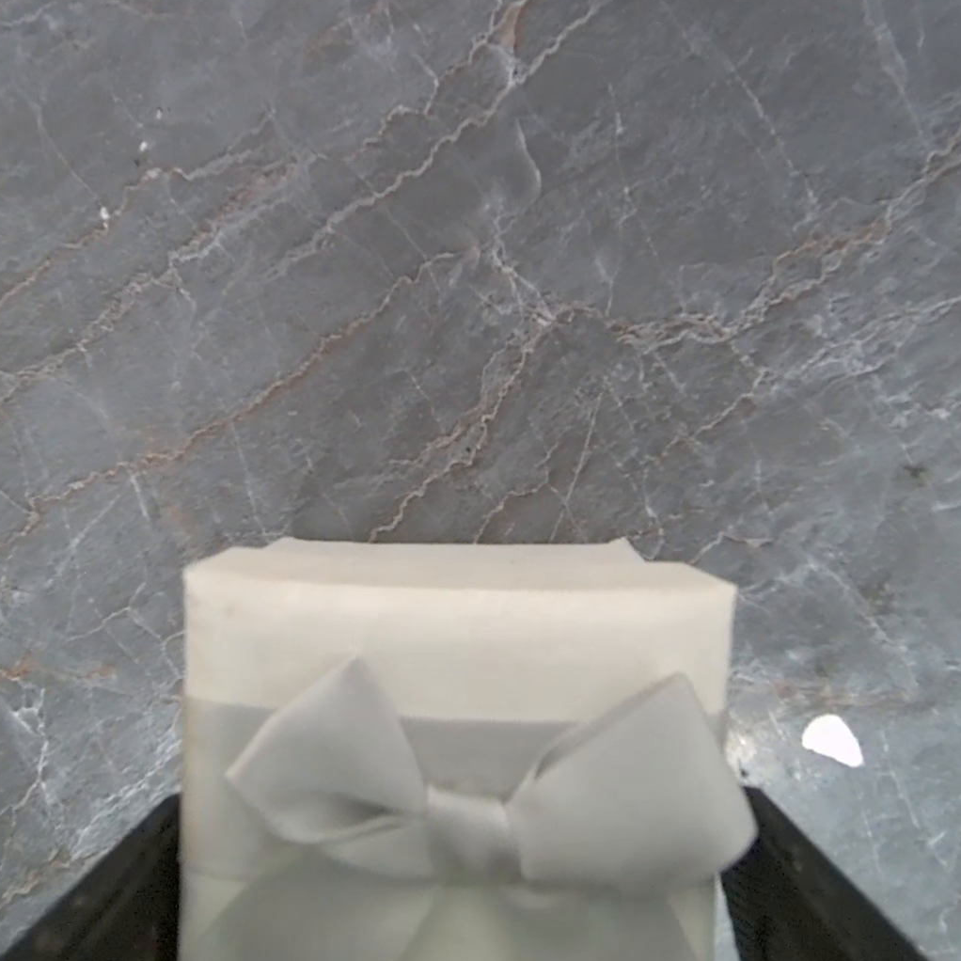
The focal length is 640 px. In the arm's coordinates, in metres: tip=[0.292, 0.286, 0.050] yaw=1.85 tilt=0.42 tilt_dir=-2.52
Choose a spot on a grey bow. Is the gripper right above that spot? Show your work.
Grey bow: pixel (490, 806)
Spot straight below the gripper: (451, 839)
Error right in the image ≈ 0.006 m
Error up in the image ≈ 0.015 m
Image right, in the arm's axes = (cos(yaw), sin(yaw)) = (cos(1.85), sin(1.85)) = (-0.276, 0.961)
Image up, in the arm's axes = (-sin(yaw), cos(yaw)) = (-0.961, -0.276)
Move = error right × image right + error up × image up = 0.006 × (-0.276, 0.961) + 0.015 × (-0.961, -0.276) = (-0.016, 0.002) m
New position = tip + move = (0.292, 0.286) + (-0.016, 0.002) = (0.276, 0.288) m
Length of the move = √((-0.016)² + 0.002²) = 0.016 m
Lined up (within 0.02 m)? 0.016 < 0.02, so yes
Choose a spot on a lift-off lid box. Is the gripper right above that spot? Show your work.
Lift-off lid box: pixel (455, 631)
Spot straight below the gripper: (451, 839)
Error right in the image ≈ 0.001 m
Error up in the image ≈ 0.033 m
Image right, in the arm's axes = (cos(yaw), sin(yaw)) = (cos(1.85), sin(1.85)) = (-0.276, 0.961)
Image up, in the arm's axes = (-sin(yaw), cos(yaw)) = (-0.961, -0.276)
Move = error right × image right + error up × image up = 0.001 × (-0.276, 0.961) + 0.033 × (-0.961, -0.276) = (-0.032, -0.008) m
New position = tip + move = (0.292, 0.286) + (-0.032, -0.008) = (0.260, 0.278) m
Length of the move = √((-0.032)² + (-0.008)²) = 0.033 m
Lined up (within 0.02 m)? 0.033 ≥ 0.02, so no
